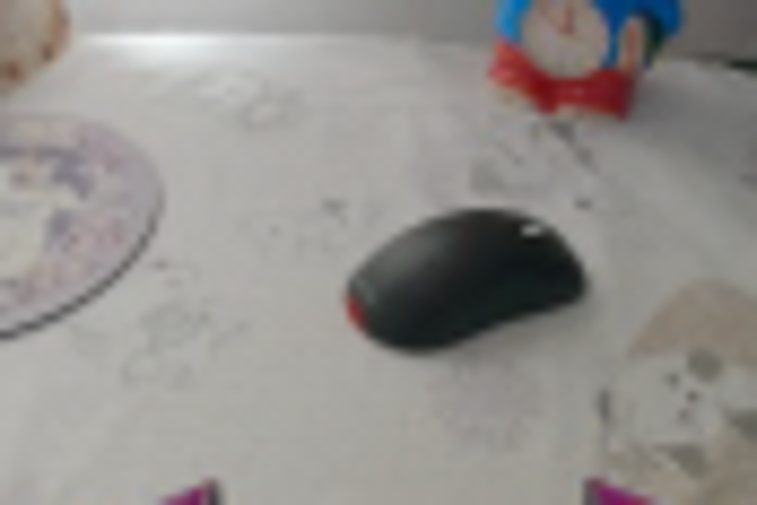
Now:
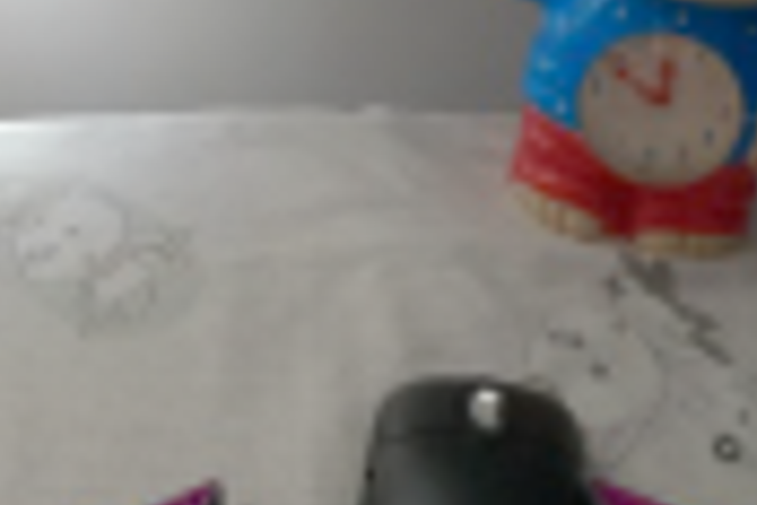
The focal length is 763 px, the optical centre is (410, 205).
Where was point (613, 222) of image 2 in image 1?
[541, 99]
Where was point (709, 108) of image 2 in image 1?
[593, 36]
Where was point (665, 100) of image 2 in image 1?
[569, 30]
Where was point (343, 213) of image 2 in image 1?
[389, 88]
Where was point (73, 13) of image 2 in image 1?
out of view
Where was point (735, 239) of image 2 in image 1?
[616, 116]
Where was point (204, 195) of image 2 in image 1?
[309, 76]
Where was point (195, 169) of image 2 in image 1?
[303, 63]
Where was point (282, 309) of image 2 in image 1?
[354, 126]
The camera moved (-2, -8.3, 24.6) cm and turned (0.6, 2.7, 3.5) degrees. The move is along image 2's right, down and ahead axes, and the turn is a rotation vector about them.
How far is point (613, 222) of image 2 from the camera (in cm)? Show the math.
Same point in image 1: (541, 99)
Lens distortion: small
Corrected for the turn = (541, 99) rotated by (-0.6, -2.7, -3.5) degrees = (498, 101)
Shift in y = 101 - 222 = -121 px
Pixels from centre = 101 - 205 = -104 px
Depth = (focal length * move down - pixels from centre * move ahead) / shift = (763 * (-8.3) - (-104) * 24.6) / (-121) = (-6332.9 - (-2558.4)) / (-121) = -3774.5 / (-121) = 31.2 cm
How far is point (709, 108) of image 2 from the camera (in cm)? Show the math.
Same point in image 1: (593, 36)
Lens distortion: too large to triangulate
Depth by eye ≈ 27.3 cm
